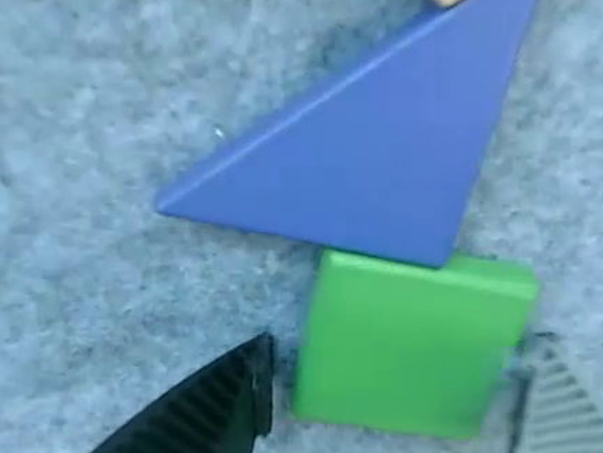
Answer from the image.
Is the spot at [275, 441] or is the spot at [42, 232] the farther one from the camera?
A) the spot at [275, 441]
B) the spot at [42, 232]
A
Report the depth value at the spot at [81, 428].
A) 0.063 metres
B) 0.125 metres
B
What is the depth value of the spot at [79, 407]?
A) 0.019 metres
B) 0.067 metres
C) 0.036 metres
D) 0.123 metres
D
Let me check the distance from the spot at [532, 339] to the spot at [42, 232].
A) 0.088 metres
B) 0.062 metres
A
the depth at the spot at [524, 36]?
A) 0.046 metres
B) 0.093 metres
B
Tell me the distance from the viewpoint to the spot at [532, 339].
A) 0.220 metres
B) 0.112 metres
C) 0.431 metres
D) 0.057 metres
B
